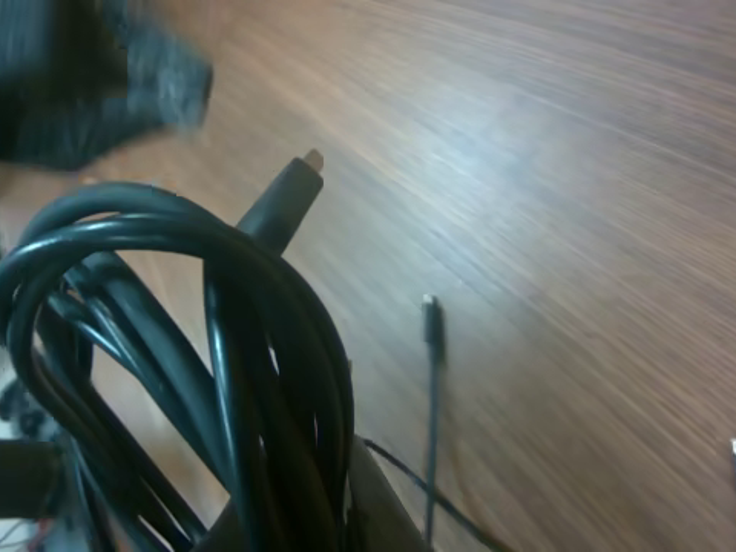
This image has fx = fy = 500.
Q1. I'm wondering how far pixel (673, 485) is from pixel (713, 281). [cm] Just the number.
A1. 9.6

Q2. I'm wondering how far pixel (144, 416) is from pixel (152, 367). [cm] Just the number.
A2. 37.9

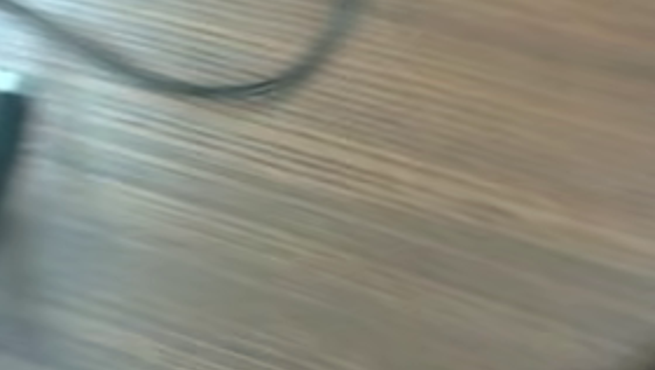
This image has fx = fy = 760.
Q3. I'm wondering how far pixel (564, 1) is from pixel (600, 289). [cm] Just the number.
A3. 8.1

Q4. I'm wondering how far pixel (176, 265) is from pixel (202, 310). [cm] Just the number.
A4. 1.6

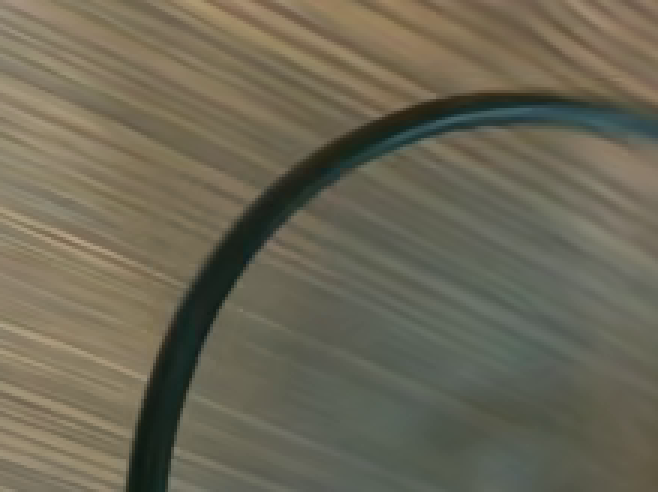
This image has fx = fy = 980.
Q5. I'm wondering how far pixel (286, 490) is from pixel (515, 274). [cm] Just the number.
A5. 4.9

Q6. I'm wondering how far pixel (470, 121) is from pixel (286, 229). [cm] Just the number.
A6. 3.1

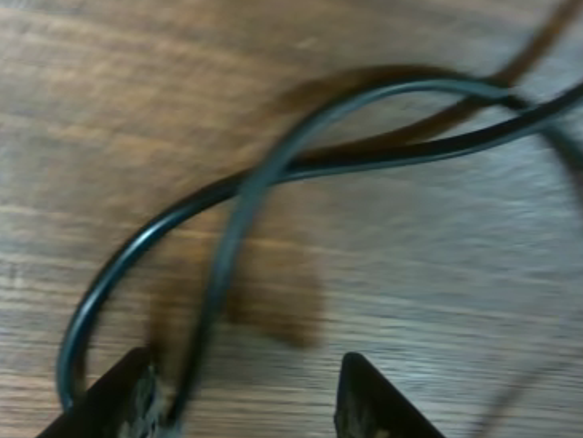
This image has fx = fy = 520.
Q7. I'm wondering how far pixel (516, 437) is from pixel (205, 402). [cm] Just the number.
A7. 7.6

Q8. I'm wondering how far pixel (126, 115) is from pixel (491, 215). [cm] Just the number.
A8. 6.9

